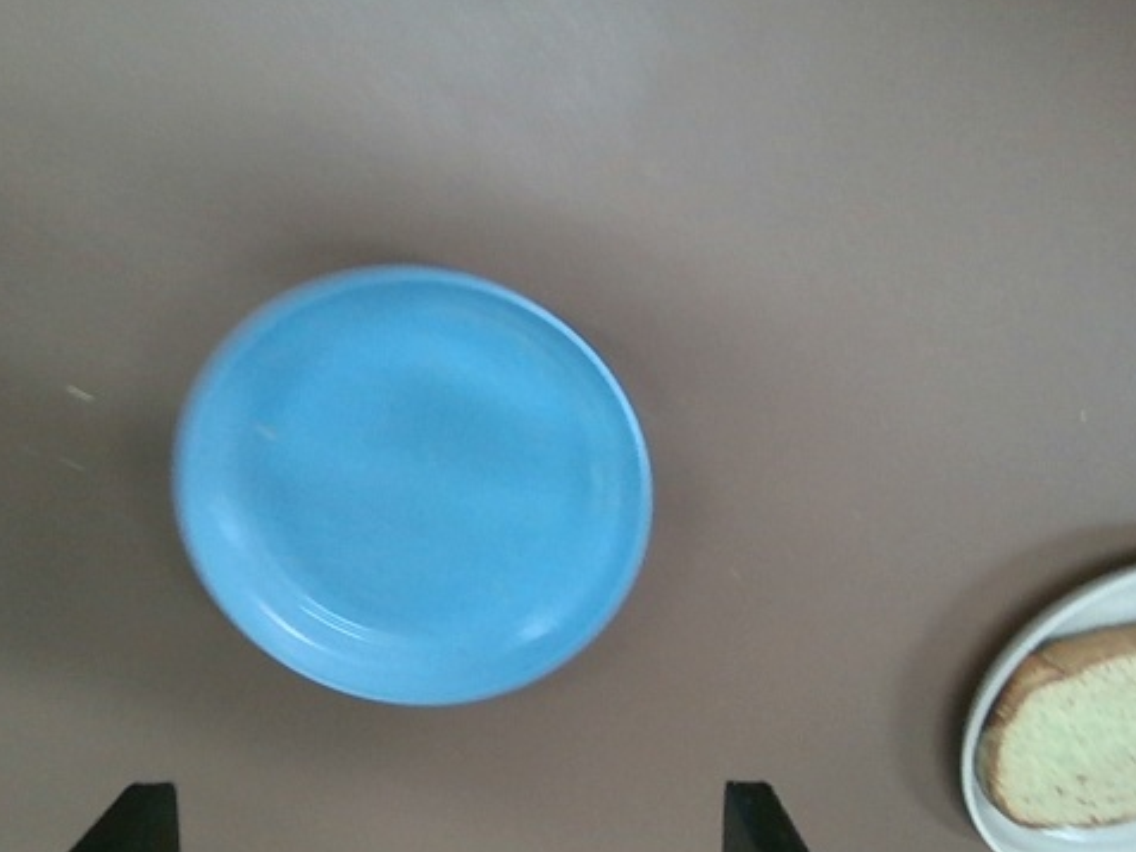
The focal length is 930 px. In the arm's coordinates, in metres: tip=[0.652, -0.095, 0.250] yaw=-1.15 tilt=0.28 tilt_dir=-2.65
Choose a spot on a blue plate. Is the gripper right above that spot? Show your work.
Blue plate: pixel (413, 489)
Where the gripper would land: (472, 384)
Error right in the picture ≈ -0.029 m
Error up in the picture ≈ -0.048 m
Picture right, in the arm's axes = (cos(yaw), sin(yaw)) = (cos(-1.15), sin(-1.15)) = (0.408, -0.913)
Picture up, in the arm's axes = (-sin(yaw), cos(yaw)) = (0.913, 0.408)
Move = error right × picture right + error up × picture up = -0.029 × (0.408, -0.913) + (-0.048) × (0.913, 0.408) = (-0.056, 0.007) m
Goal = tip + move = (0.652, -0.095) + (-0.056, 0.007) = (0.596, -0.088) m
Distance to move = √((-0.056)² + 0.007²) = 0.056 m
Lined up (within 0.02 m)? 0.056 ≥ 0.02, so no
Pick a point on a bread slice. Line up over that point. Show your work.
Bread slice: pixel (1127, 722)
Where the gripper would land: (472, 384)
Error right in the picture ≈ 0.324 m
Error up in the picture ≈ -0.185 m
Picture right, in the arm's axes = (cos(yaw), sin(yaw)) = (cos(-1.15), sin(-1.15)) = (0.408, -0.913)
Picture up, in the arm's axes = (-sin(yaw), cos(yaw)) = (0.913, 0.408)
Move = error right × picture right + error up × picture up = 0.324 × (0.408, -0.913) + (-0.185) × (0.913, 0.408) = (-0.037, -0.371) m
Goal = tip + move = (0.652, -0.095) + (-0.037, -0.371) = (0.615, -0.466) m
Distance to move = √((-0.037)² + (-0.371)²) = 0.373 m
Lined up to begin with (within 0.02 m)? 0.373 ≥ 0.02, so no
